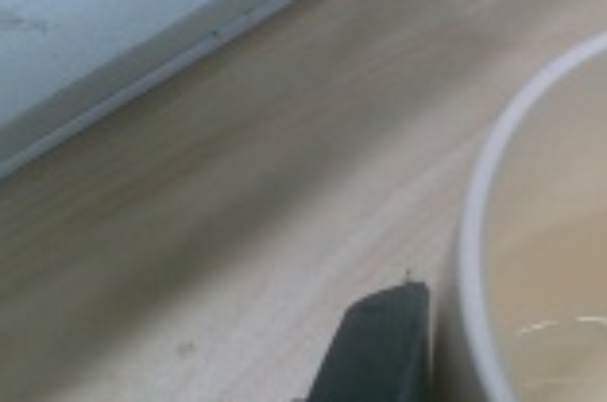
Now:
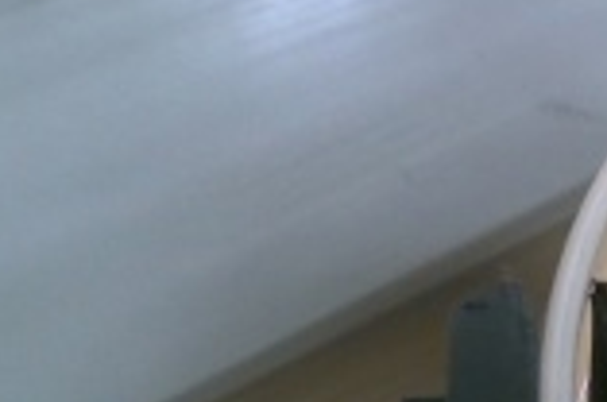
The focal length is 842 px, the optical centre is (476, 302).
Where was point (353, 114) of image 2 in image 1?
out of view
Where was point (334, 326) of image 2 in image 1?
out of view
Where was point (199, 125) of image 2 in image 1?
out of view
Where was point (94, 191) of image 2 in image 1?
out of view
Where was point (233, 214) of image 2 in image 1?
out of view
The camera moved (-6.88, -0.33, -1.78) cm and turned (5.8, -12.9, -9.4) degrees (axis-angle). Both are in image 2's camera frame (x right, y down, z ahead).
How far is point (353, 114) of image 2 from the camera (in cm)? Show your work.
Same point in image 1: out of view, so can't triangulate
Estimated depth ≈ 21.3 cm
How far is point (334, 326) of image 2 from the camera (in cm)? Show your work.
Same point in image 1: out of view, so can't triangulate
Estimated depth ≈ 19.0 cm
